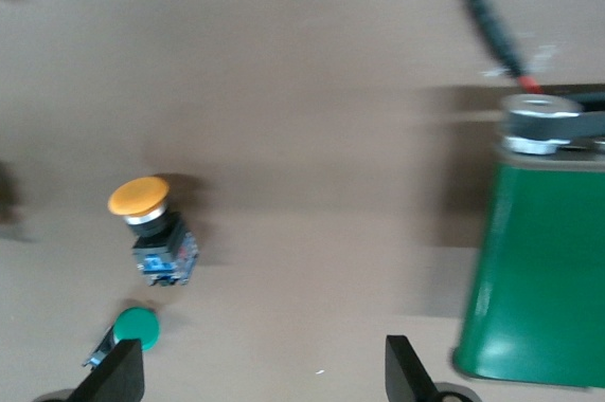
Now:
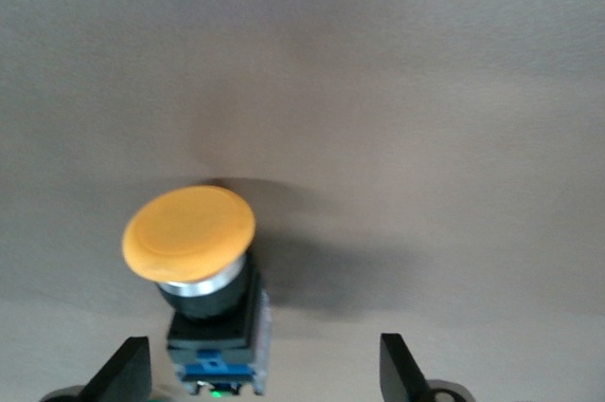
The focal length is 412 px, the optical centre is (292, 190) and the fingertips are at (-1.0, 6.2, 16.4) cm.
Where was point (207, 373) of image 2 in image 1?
[155, 269]
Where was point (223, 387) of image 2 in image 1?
[163, 278]
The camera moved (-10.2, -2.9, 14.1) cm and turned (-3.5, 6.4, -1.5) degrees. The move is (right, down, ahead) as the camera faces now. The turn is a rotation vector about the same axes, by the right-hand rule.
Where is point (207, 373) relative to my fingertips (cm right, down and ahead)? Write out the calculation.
Match in image 1: (155, 269)
Lens distortion: small
Corrected for the turn = (155, 269) rotated by (3.5, -6.4, 1.5) degrees = (102, 242)
Parallax in y = 242 - 373 = -131 px
Pixels from centre = 242 - 190 = 52 px
Depth = (focal length * move down - pixels from centre * move ahead) / parallax = (412 * (-2.9) - 52 * 14.1) / (-131) = (-1194.8 - 733.2) / (-131) = -1928 / (-131) = 14.7 cm
Right of the camera = (x - centre x) * depth / focal length = (207 - 292) * 14.7 / 412 = -3.0 cm
Down from the camera = (y - centre y) * depth / focal length = (373 - 190) * 14.7 / 412 = 6.5 cm
From the fingertips = (right, down, depth) - fingertips = (-3.0, 6.5, 14.7) - (-1.0, 6.2, 16.4) = (-2.0, 0.3, -1.7) cm
Would closing now pinch that exact spot? maybe
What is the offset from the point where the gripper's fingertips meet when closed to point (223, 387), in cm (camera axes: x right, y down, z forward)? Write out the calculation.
Match in image 1: (163, 278)
Lens distortion: small
Corrected for the turn = (163, 278) rotated by (3.5, -6.4, 1.5) degrees = (110, 251)
Parallax in y = 251 - 387 = -136 px
Pixels from centre = 251 - 190 = 61 px
Depth = (focal length * move down - pixels from centre * move ahead) / parallax = (412 * (-2.9) - 61 * 14.1) / (-136) = (-1194.8 - 860.1) / (-136) = -2054.9 / (-136) = 15.1 cm
Right of the camera = (x - centre x) * depth / focal length = (223 - 292) * 15.1 / 412 = -2.5 cm
Down from the camera = (y - centre y) * depth / focal length = (387 - 190) * 15.1 / 412 = 7.2 cm
From the fingertips = (right, down, depth) - fingertips = (-2.5, 7.2, 15.1) - (-1.0, 6.2, 16.4) = (-1.5, 1.0, -1.3) cm
Would closing now pinch that exact spot? yes
